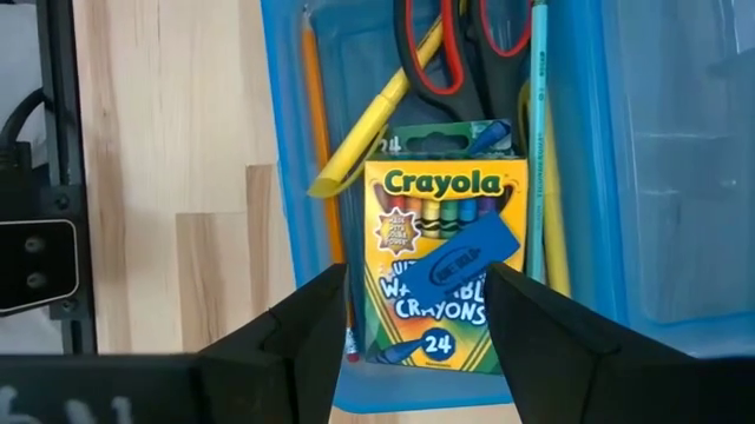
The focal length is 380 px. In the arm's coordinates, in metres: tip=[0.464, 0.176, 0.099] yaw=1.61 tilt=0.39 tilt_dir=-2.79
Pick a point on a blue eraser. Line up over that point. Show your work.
Blue eraser: at (465, 262)
Spot straight below the gripper: (422, 256)
Error right in the image ≈ 0.019 m
Error up in the image ≈ -0.002 m
Image right, in the arm's axes = (cos(yaw), sin(yaw)) = (cos(1.61), sin(1.61)) = (-0.039, 0.999)
Image up, in the arm's axes = (-sin(yaw), cos(yaw)) = (-0.999, -0.039)
Move = error right × image right + error up × image up = 0.019 × (-0.039, 0.999) + (-0.002) × (-0.999, -0.039) = (0.001, 0.019) m
New position = tip + move = (0.464, 0.176) + (0.001, 0.019) = (0.465, 0.195) m
Distance to move = √(0.001² + 0.019²) = 0.019 m
Lined up before moving (within 0.02 m)? 0.019 < 0.02, so yes
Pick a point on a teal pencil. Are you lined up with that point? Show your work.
Teal pencil: at (539, 118)
Spot straight below the gripper: (422, 256)
Error right in the image ≈ 0.056 m
Error up in the image ≈ 0.065 m
Image right, in the arm's axes = (cos(yaw), sin(yaw)) = (cos(1.61), sin(1.61)) = (-0.039, 0.999)
Image up, in the arm's axes = (-sin(yaw), cos(yaw)) = (-0.999, -0.039)
Move = error right × image right + error up × image up = 0.056 × (-0.039, 0.999) + 0.065 × (-0.999, -0.039) = (-0.067, 0.053) m
New position = tip + move = (0.464, 0.176) + (-0.067, 0.053) = (0.397, 0.229) m
Distance to move = √((-0.067)² + 0.053²) = 0.085 m
Lined up (within 0.02 m)? 0.085 ≥ 0.02, so no
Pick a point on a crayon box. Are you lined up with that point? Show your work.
Crayon box: at (442, 187)
Spot straight below the gripper: (422, 256)
Error right in the image ≈ 0.009 m
Error up in the image ≈ 0.031 m
Image right, in the arm's axes = (cos(yaw), sin(yaw)) = (cos(1.61), sin(1.61)) = (-0.039, 0.999)
Image up, in the arm's axes = (-sin(yaw), cos(yaw)) = (-0.999, -0.039)
Move = error right × image right + error up × image up = 0.009 × (-0.039, 0.999) + 0.031 × (-0.999, -0.039) = (-0.031, 0.008) m
New position = tip + move = (0.464, 0.176) + (-0.031, 0.008) = (0.433, 0.184) m
Distance to move = √((-0.031)² + 0.008²) = 0.032 m
Lined up (within 0.02 m)? 0.032 ≥ 0.02, so no
